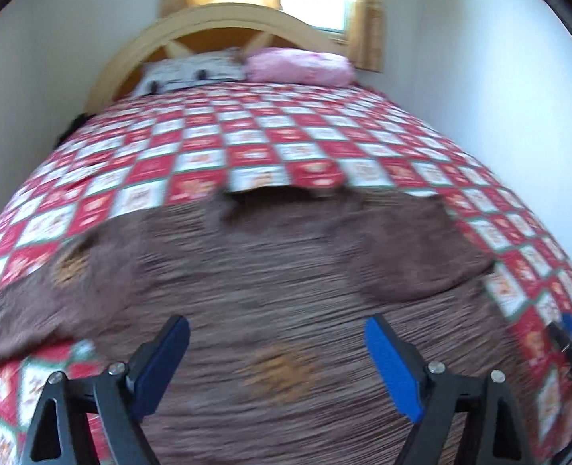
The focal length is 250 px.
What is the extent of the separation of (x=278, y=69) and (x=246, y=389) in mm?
1308

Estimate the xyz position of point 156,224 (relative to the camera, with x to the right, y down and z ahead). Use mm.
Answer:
(-155, -12, 262)

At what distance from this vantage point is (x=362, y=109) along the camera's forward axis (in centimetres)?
79.0

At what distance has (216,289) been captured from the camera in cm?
21.5

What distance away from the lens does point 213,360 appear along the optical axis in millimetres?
168

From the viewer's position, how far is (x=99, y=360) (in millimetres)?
145

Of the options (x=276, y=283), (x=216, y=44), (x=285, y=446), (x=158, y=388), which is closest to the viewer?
(x=158, y=388)

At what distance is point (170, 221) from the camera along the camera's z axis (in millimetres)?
268

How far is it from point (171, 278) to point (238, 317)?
8.1 cm

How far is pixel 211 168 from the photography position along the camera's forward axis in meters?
0.380

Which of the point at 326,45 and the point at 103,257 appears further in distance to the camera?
the point at 326,45

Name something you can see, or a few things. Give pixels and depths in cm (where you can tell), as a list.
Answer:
- curved wooden headboard [211,19]
- white patterned pillow [191,72]: 101.5 cm
- pink pillow [303,69]: 105.1 cm
- red-and-white checked bedspread [283,138]: 49.5 cm

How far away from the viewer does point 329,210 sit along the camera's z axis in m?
0.304

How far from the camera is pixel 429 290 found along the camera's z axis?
21.4cm

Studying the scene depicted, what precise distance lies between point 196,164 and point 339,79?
1081 mm

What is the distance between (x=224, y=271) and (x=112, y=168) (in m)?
0.379

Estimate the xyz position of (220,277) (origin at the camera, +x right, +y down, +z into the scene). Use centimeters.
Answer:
(-6.3, 4.3, 22.6)
